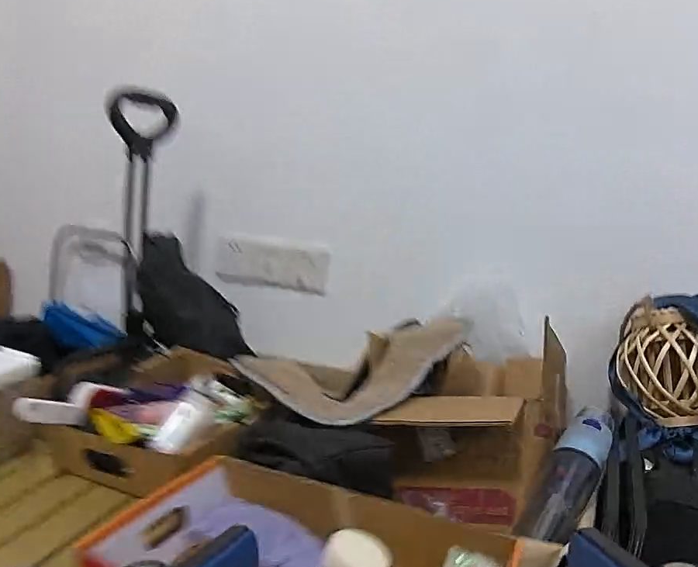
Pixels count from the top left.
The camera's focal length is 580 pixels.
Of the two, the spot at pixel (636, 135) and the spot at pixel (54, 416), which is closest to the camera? The spot at pixel (54, 416).
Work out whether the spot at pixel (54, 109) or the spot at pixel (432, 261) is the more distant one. The spot at pixel (54, 109).
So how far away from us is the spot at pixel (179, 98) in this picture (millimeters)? 1230 millimeters.
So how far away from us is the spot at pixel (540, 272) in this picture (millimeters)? 1011 millimeters.
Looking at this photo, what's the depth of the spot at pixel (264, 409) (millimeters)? 747 millimeters.
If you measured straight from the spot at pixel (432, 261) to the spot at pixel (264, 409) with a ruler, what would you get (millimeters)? 472 millimeters.
